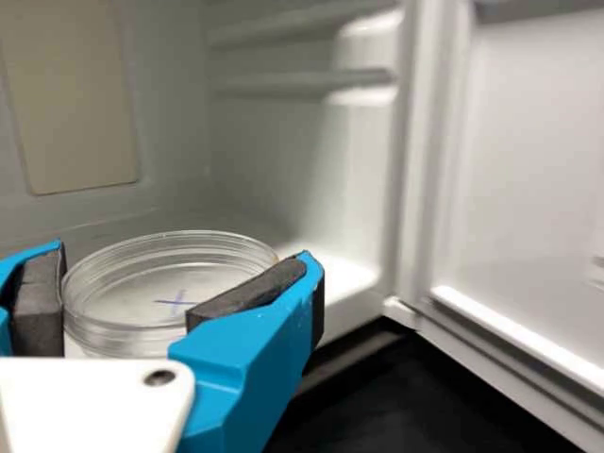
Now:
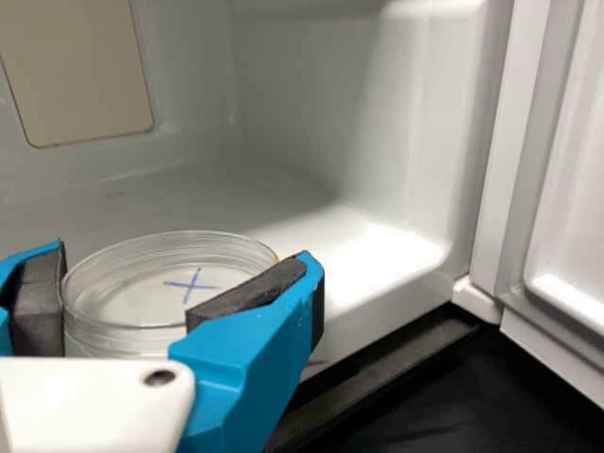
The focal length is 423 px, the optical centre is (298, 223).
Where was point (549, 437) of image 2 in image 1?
[458, 416]
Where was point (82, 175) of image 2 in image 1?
[73, 219]
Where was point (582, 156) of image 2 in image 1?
[458, 202]
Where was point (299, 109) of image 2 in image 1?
[264, 166]
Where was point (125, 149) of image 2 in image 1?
[113, 197]
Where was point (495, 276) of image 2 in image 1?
[413, 291]
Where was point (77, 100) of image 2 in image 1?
[75, 156]
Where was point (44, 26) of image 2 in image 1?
[52, 96]
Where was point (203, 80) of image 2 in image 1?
[182, 140]
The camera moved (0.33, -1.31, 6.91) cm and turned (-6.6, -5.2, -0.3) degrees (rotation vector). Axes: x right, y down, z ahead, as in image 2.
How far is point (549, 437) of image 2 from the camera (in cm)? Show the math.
Match in image 1: (458, 416)
Lens distortion: small
With the camera's turn undone = (458, 416) rotated by (6.6, 5.2, 0.3) degrees = (494, 367)
Parallax in y = 367 − 437 = -70 px
Pixels from centre = 367 − 223 = 144 px
Depth = (focal length × move down − pixels from centre × move ahead) / parallax = (423 × (-1.31) − 144 × 6.91) / (-70) = (-554.13 − 995.04) / (-70) = -1549.17 / (-70) = 22.1 cm
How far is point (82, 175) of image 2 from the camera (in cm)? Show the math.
Match in image 1: (73, 219)
Lens distortion: small
With the camera's turn undone = (73, 219) rotated by (6.6, 5.2, 0.3) degrees = (119, 170)
Parallax in x = 119 − 82 = 37 px
Pixels from centre = 119 − 298 = -179 px
Depth = (focal length × move right − pixels from centre × move ahead) / parallax = (423 × 0.33 − (-179) × 6.91) / 37 = (139.59 − (-1236.89)) / 37 = 1376.48 / 37 = 37.2 cm
